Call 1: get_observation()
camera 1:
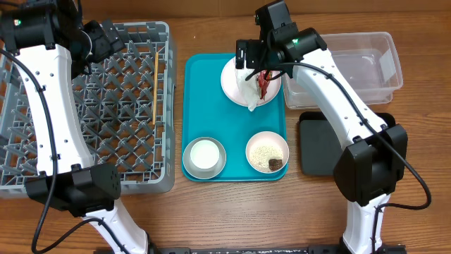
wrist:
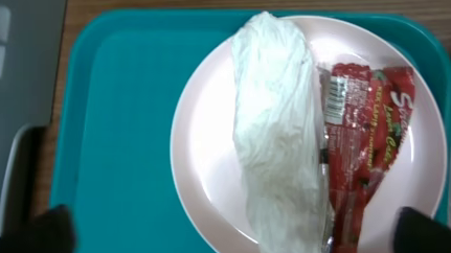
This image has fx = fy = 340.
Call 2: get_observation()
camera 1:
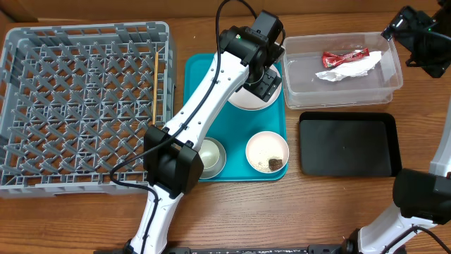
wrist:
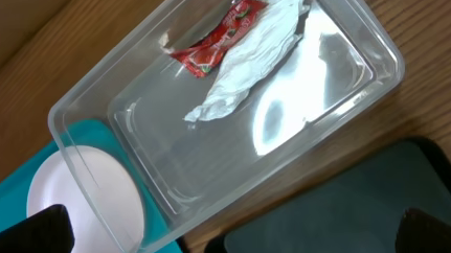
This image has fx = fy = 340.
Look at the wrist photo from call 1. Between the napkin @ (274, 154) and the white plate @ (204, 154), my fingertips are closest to the napkin.
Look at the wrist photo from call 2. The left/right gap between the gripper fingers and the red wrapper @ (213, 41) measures 22 mm to the left.
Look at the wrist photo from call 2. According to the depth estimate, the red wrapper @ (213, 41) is 382 mm from the camera.
